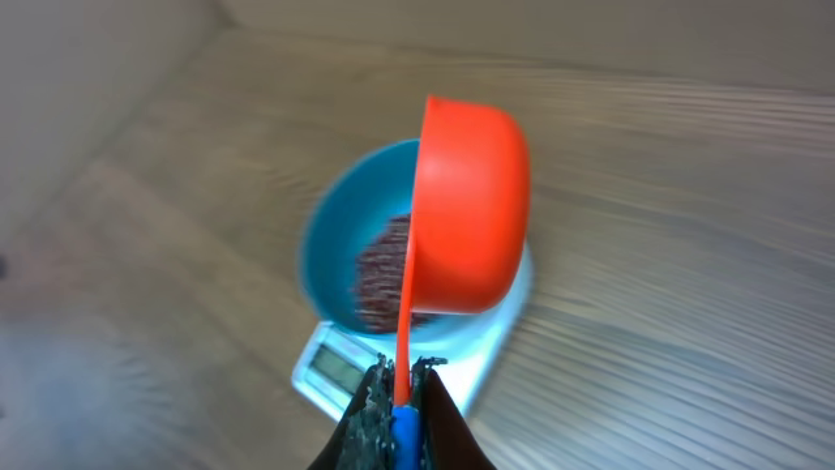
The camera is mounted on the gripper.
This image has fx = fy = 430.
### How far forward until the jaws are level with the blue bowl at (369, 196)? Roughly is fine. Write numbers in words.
Twenty-eight centimetres.

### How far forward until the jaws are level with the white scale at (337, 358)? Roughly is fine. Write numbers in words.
Twenty-two centimetres.

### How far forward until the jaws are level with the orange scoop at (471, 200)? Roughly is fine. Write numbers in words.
One centimetre.

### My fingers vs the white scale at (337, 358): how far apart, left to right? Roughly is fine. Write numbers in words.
Left seven centimetres.

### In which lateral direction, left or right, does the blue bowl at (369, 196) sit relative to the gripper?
Left.

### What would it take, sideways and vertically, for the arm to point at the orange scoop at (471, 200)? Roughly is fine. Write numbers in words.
Right one centimetre and up four centimetres.

